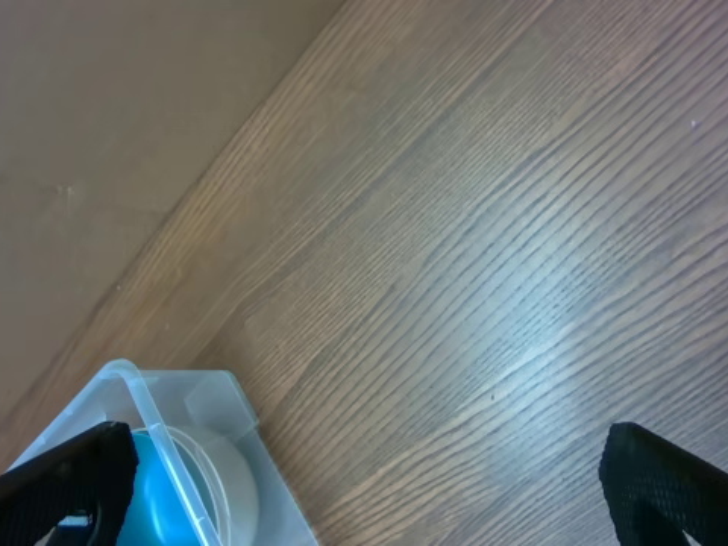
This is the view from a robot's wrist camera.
lens-to-spot at [381, 370] distance (mm):
449
distance to the spot at [340, 40] minus distance to the spot at [437, 351] (mm):
66
distance from camera to the spot at [103, 156] (mm):
471
